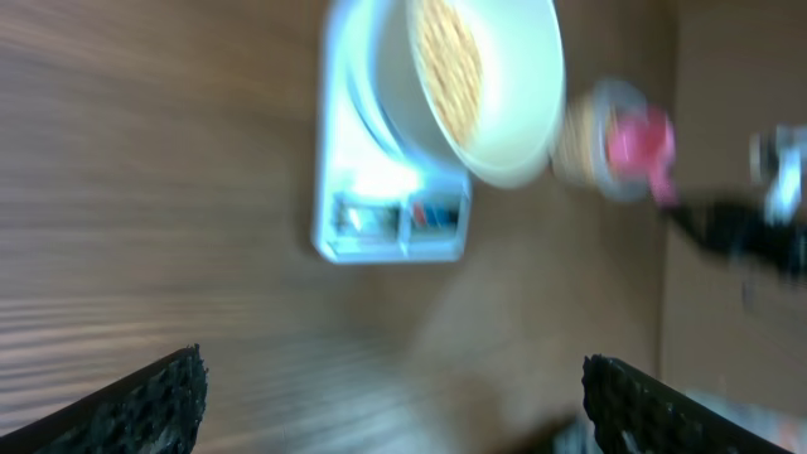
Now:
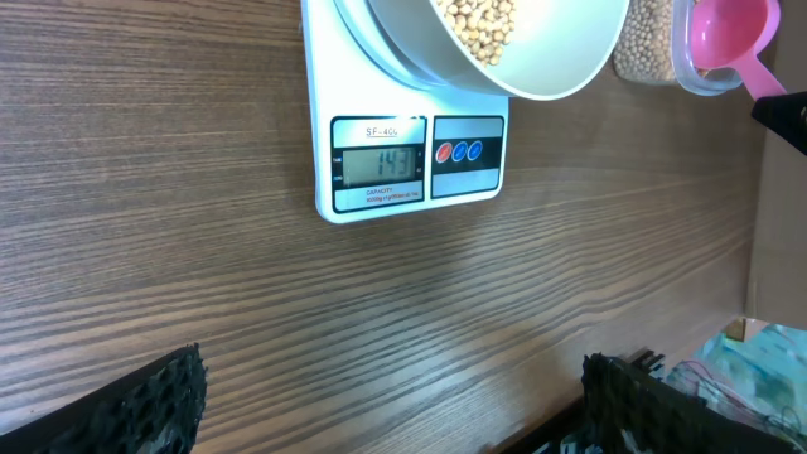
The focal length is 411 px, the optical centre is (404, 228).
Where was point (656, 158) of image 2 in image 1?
[584, 245]
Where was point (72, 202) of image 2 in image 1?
[128, 216]
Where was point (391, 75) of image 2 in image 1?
[385, 149]
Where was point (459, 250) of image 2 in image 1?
[428, 303]
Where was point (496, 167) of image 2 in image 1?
[457, 235]
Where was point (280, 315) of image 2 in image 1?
[272, 338]
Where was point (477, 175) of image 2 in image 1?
[443, 241]
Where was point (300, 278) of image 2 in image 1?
[293, 306]
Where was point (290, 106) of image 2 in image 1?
[305, 165]
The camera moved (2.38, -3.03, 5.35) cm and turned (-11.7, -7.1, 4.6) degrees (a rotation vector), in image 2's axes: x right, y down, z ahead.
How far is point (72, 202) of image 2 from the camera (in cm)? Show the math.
In image 1: (128, 216)
Lens distortion: small
Corrected for the turn = (128, 216) rotated by (11.7, 7.1, -4.6) degrees = (188, 154)
Parallax in x = 188 - 72 = 116 px
Pixels from centre = 188 - 404 = -216 px
Depth = (focal length × move right - pixels from centre × move ahead) / parallax = (411 × 2.38 - (-216) × 5.35) / 116 = (978.18 - (-1155.6)) / 116 = 2133.78 / 116 = 18.4 cm
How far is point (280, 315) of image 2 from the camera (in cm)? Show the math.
In image 1: (272, 338)
Lens distortion: small
Corrected for the turn = (272, 338) rotated by (11.7, 7.1, -4.6) degrees = (335, 257)
Parallax in y = 257 - 315 = -58 px
Pixels from centre = 257 - 228 = 29 px
Depth = (focal length × move down - pixels from centre × move ahead) / parallax = (411 × (-3.03) - 29 × 5.35) / (-58) = (-1245.33 - 155.15) / (-58) = -1400.48 / (-58) = 24.1 cm
